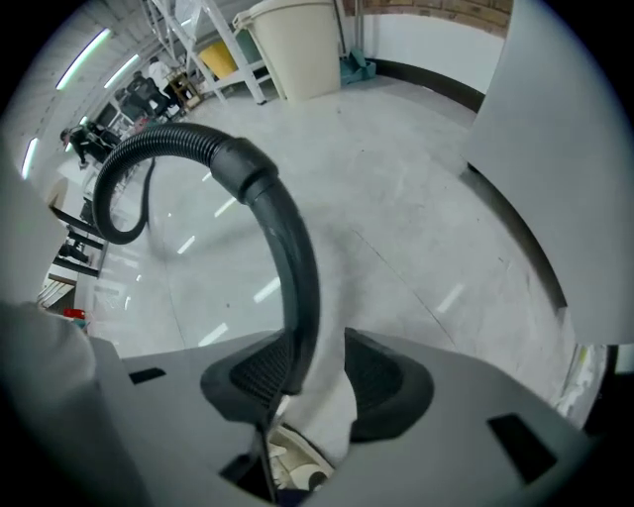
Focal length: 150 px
Based on this photo, what's the distance between point (415, 263) and point (318, 159) (cm)? No need to be exact. Tell me briefly. Straight-line distance, point (415, 263) to point (318, 159): 26 cm.
I'm wondering how far point (363, 162) is from point (267, 260). [cm] No need to be exact. Tell me briefly. Straight-line distance, point (267, 260) to point (363, 162): 25 cm.
Estimate the camera's range to point (363, 162). [cm] No need to be exact. Use a full sentence. The distance between the lens and point (363, 162) is 25 cm.
